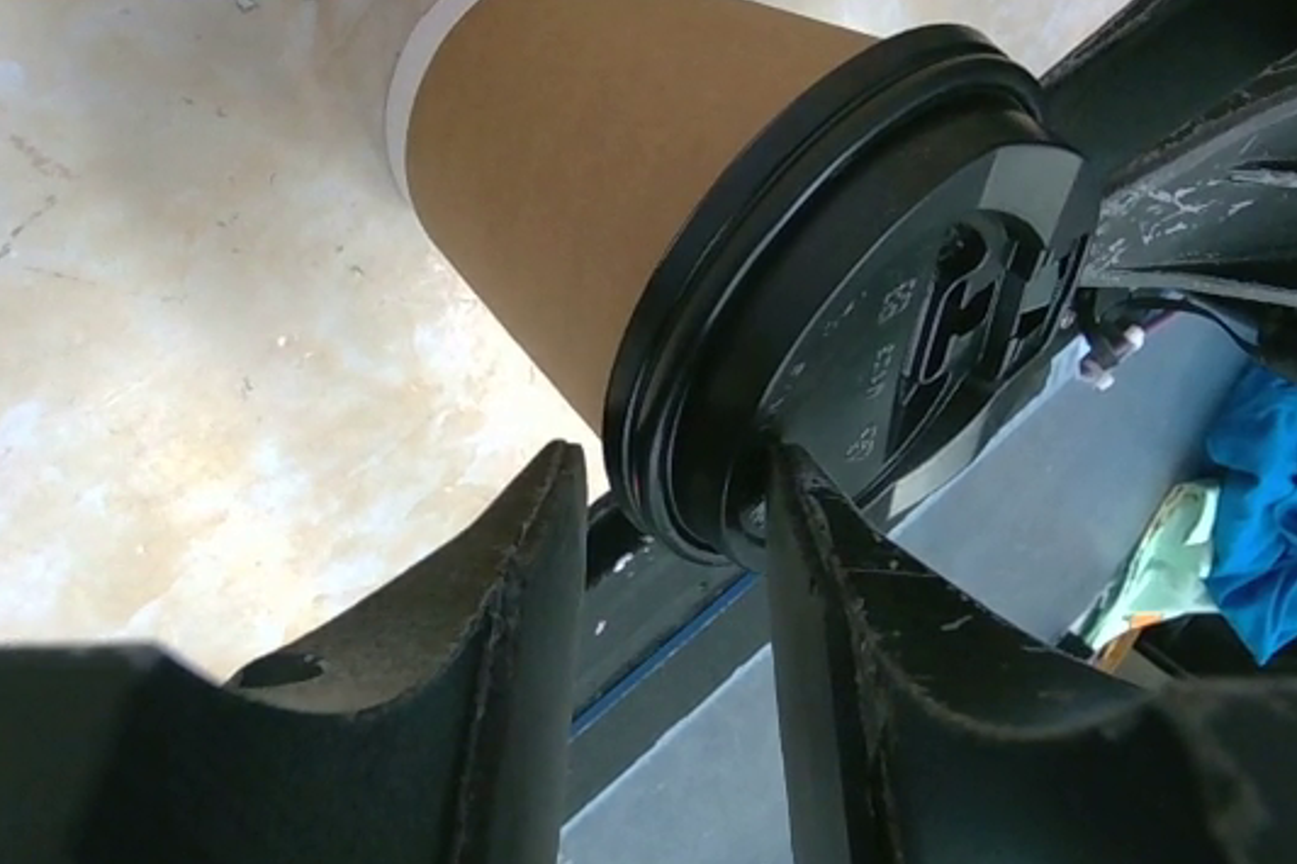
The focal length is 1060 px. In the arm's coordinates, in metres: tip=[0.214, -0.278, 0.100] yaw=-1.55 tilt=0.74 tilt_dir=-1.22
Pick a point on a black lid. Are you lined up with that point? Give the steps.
Black lid: pixel (857, 285)
Going straight down, the gripper lands at: (671, 470)
Error right in the picture ≈ 0.017 m
Error up in the picture ≈ 0.033 m
Picture right, in the arm's axes = (cos(yaw), sin(yaw)) = (cos(-1.55), sin(-1.55)) = (0.021, -1.000)
Picture up, in the arm's axes = (-sin(yaw), cos(yaw)) = (1.000, 0.021)
Move = error right * picture right + error up * picture up = 0.017 * (0.021, -1.000) + 0.033 * (1.000, 0.021) = (0.033, -0.016) m
Target = tip + move = (0.214, -0.278) + (0.033, -0.016) = (0.247, -0.294) m
Distance to move = sqrt(0.033^2 + (-0.016)^2) = 0.037 m
Lined up (within 0.02 m)? 0.037 >= 0.02, so no
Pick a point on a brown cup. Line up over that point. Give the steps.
Brown cup: pixel (592, 79)
Going straight down, the gripper lands at: (671, 470)
Error right in the picture ≈ 0.016 m (as if seen from straight overhead; perspective puts the point's pixel left of the landing spot)
Error up in the picture ≈ 0.042 m
Picture right, in the arm's axes = (cos(yaw), sin(yaw)) = (cos(-1.55), sin(-1.55)) = (0.021, -1.000)
Picture up, in the arm's axes = (-sin(yaw), cos(yaw)) = (1.000, 0.021)
Move = error right * picture right + error up * picture up = 0.016 * (0.021, -1.000) + 0.042 * (1.000, 0.021) = (0.042, -0.015) m
Target = tip + move = (0.214, -0.278) + (0.042, -0.015) = (0.256, -0.293) m
Distance to move = sqrt(0.042^2 + (-0.015)^2) = 0.045 m
Already lined up (within 0.02 m)? 0.045 >= 0.02, so no
